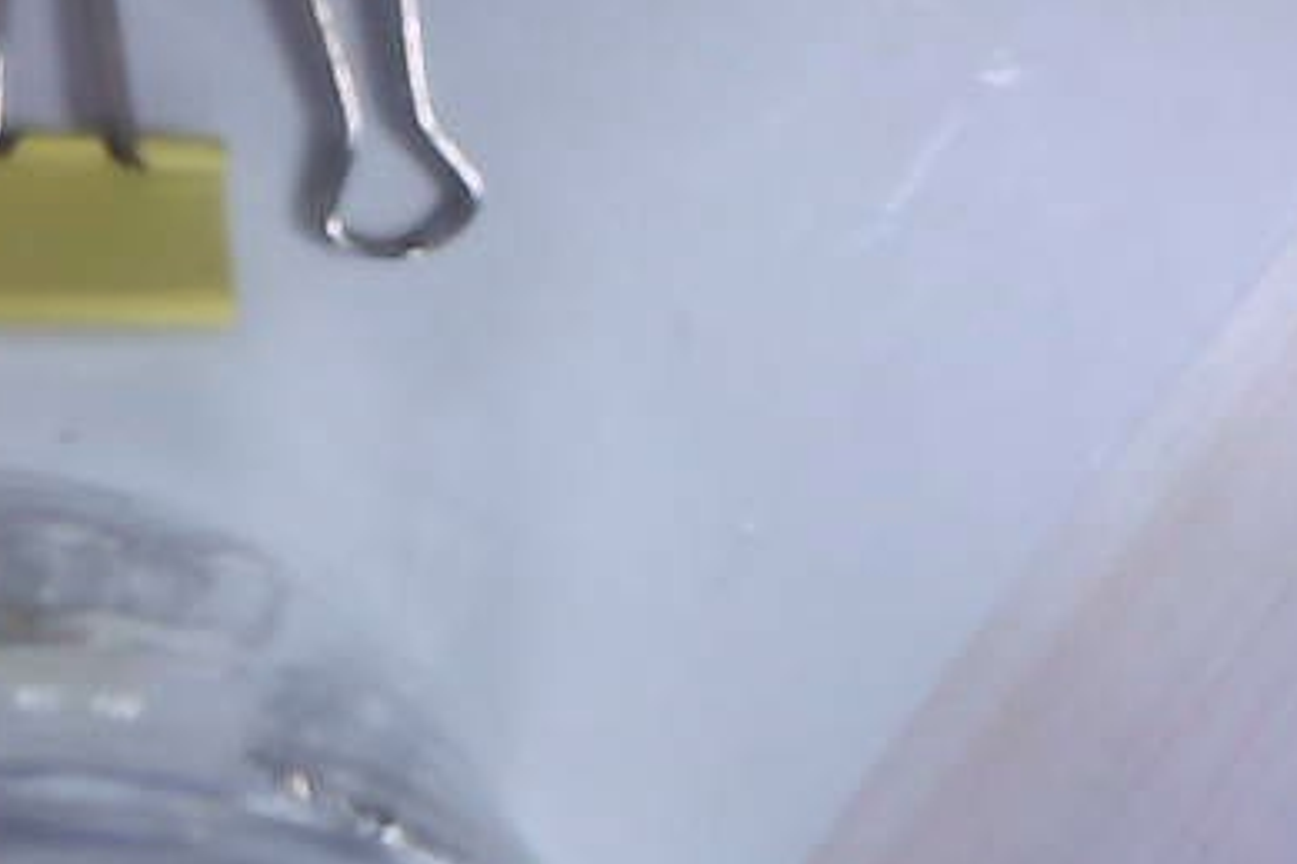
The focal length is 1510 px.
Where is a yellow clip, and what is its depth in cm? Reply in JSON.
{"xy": [31, 235], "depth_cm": 11.6}
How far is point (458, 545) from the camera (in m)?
0.141
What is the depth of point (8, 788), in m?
0.122
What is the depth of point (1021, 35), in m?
0.149
